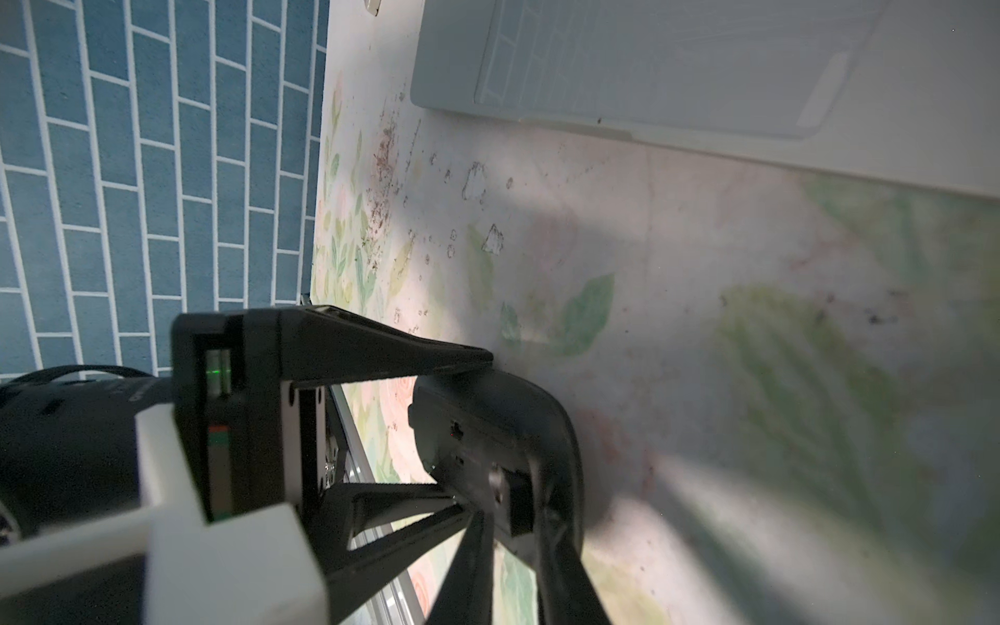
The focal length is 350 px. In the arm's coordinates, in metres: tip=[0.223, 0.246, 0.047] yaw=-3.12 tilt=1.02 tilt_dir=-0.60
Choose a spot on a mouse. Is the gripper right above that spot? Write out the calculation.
Mouse: at (520, 426)
Going straight down, the gripper lands at: (566, 501)
Gap right in the picture: about -0.017 m
Gap up in the picture: about 0.019 m
Picture right, in the arm's axes = (cos(yaw), sin(yaw)) = (cos(-3.12), sin(-3.12)) = (-1.000, -0.022)
Picture up, in the arm's axes = (-sin(yaw), cos(yaw)) = (0.022, -1.000)
Move = gap right * picture right + gap up * picture up = -0.017 * (-1.000, -0.022) + 0.019 * (0.022, -1.000) = (0.017, -0.019) m
Target = tip + move = (0.223, 0.246) + (0.017, -0.019) = (0.240, 0.227) m
Length of the move = sqrt(0.017^2 + (-0.019)^2) = 0.025 m
Lined up (within 0.02 m)? 0.025 >= 0.02, so no
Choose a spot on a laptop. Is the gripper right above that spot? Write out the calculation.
Laptop: at (703, 80)
Going straight down, the gripper lands at: (566, 501)
Gap right in the picture: about 0.038 m
Gap up in the picture: about 0.108 m
Picture right, in the arm's axes = (cos(yaw), sin(yaw)) = (cos(-3.12), sin(-3.12)) = (-1.000, -0.022)
Picture up, in the arm's axes = (-sin(yaw), cos(yaw)) = (0.022, -1.000)
Move = gap right * picture right + gap up * picture up = 0.038 * (-1.000, -0.022) + 0.108 * (0.022, -1.000) = (-0.036, -0.109) m
Target = tip + move = (0.223, 0.246) + (-0.036, -0.109) = (0.187, 0.137) m
Length of the move = sqrt((-0.036)^2 + (-0.109)^2) = 0.115 m
Lined up (within 0.02 m)? 0.115 >= 0.02, so no
